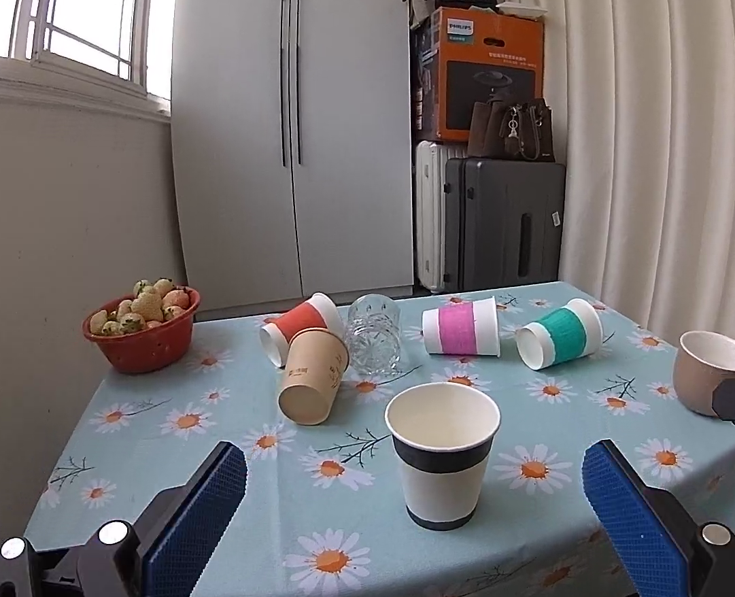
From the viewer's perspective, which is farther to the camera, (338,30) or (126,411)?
(338,30)

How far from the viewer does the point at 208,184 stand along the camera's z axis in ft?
5.304

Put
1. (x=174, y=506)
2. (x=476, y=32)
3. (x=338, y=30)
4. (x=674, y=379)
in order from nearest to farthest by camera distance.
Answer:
(x=174, y=506), (x=674, y=379), (x=476, y=32), (x=338, y=30)

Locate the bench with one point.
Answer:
(252, 487)

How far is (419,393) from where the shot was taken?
11.44 inches

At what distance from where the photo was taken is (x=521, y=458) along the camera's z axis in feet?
1.089

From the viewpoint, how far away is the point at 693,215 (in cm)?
83.1

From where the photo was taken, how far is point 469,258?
1419mm

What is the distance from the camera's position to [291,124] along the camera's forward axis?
159.1 cm

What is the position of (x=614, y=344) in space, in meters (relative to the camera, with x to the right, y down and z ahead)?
(0.342, 0.060, 0.510)

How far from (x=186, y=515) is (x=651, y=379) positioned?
0.516m

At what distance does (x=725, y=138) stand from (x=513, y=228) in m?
0.772

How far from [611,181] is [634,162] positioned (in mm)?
145

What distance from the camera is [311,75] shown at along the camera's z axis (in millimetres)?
1534

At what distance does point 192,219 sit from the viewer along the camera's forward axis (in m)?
1.652

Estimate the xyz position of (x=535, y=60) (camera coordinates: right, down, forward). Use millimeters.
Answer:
(616, -943, 1350)

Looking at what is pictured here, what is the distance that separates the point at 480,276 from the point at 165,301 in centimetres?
108.1

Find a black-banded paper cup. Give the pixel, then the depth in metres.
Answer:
(447, 459), 0.235 metres

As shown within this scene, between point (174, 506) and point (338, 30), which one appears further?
point (338, 30)
